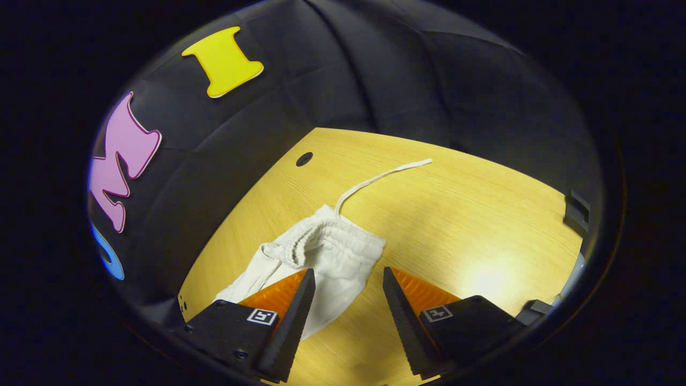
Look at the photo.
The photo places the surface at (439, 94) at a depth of 0.401 metres.
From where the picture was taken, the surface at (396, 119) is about 0.501 metres away.
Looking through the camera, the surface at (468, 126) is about 0.432 metres away.
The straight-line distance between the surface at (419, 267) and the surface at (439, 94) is 0.576 metres.
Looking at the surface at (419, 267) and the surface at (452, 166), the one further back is the surface at (452, 166).
